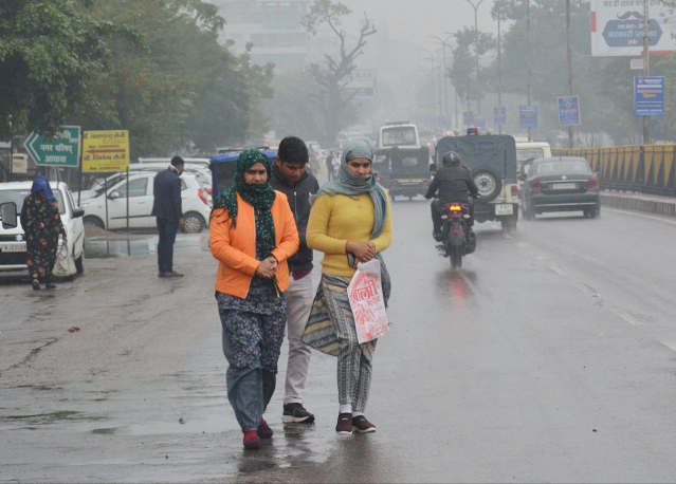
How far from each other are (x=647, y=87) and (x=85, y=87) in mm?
24619

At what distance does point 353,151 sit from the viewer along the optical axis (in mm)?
7551

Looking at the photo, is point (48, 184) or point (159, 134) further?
point (159, 134)

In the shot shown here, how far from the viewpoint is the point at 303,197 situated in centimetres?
819

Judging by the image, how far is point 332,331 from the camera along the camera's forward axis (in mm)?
7680

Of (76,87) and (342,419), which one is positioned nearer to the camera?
(342,419)

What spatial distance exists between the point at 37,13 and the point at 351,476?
1485cm

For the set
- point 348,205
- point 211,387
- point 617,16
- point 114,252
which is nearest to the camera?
point 348,205

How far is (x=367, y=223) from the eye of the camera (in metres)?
7.70

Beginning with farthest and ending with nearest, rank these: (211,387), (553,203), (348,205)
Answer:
(553,203), (211,387), (348,205)

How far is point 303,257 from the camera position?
7.93 meters

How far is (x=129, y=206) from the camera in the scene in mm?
32312

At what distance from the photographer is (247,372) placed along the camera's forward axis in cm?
723

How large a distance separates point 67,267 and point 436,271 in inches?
214

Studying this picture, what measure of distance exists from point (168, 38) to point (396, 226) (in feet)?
43.7

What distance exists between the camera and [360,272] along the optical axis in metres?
7.58

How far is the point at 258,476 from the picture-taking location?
259 inches

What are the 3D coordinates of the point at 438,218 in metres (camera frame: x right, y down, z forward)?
(1.51, -0.36, 19.34)

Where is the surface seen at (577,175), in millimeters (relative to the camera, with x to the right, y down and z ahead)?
(5827, -1611, 31406)

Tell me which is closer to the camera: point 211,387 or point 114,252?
point 211,387

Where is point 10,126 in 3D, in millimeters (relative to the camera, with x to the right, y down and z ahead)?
(-5539, -1957, 21766)

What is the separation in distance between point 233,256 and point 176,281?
12231mm

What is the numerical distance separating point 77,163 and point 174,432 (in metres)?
19.7
